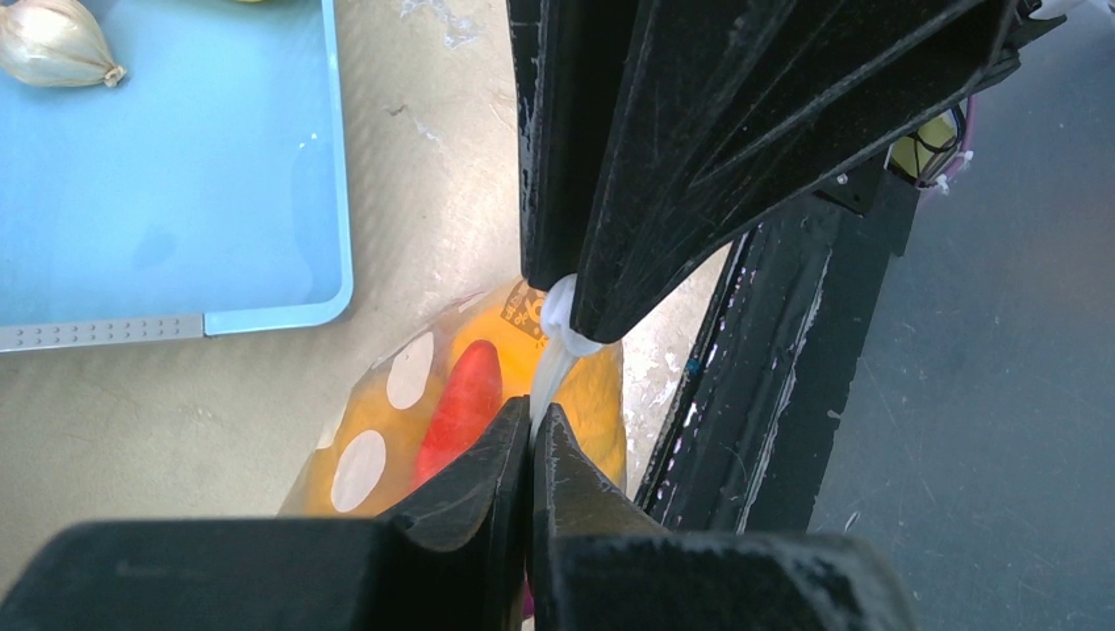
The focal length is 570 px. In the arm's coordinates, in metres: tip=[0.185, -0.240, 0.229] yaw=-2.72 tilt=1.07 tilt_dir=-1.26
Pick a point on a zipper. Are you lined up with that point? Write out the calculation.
Zipper: at (551, 367)
Spot straight below the gripper: (480, 430)
Offset right in the image ≈ -0.002 m
Offset up in the image ≈ 0.008 m
Image right, in the arm's axes = (cos(yaw), sin(yaw)) = (cos(-2.72), sin(-2.72)) = (-0.912, -0.409)
Image up, in the arm's axes = (-sin(yaw), cos(yaw)) = (0.409, -0.912)
Move = offset right * image right + offset up * image up = -0.002 * (-0.912, -0.409) + 0.008 * (0.409, -0.912) = (0.005, -0.006) m
Target = tip + move = (0.185, -0.240) + (0.005, -0.006) = (0.190, -0.246) m
Length of the move = sqrt(0.005^2 + (-0.006)^2) = 0.008 m
Lined up (within 0.02 m)? 0.008 < 0.02, so yes
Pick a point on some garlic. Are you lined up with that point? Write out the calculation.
Garlic: at (53, 40)
Spot straight below the gripper: (480, 430)
Offset right in the image ≈ -0.236 m
Offset up in the image ≈ 0.197 m
Image right, in the arm's axes = (cos(yaw), sin(yaw)) = (cos(-2.72), sin(-2.72)) = (-0.912, -0.409)
Image up, in the arm's axes = (-sin(yaw), cos(yaw)) = (0.409, -0.912)
Move = offset right * image right + offset up * image up = -0.236 * (-0.912, -0.409) + 0.197 * (0.409, -0.912) = (0.296, -0.083) m
Target = tip + move = (0.185, -0.240) + (0.296, -0.083) = (0.481, -0.323) m
Length of the move = sqrt(0.296^2 + (-0.083)^2) = 0.307 m
Lined up (within 0.02 m)? 0.307 >= 0.02, so no
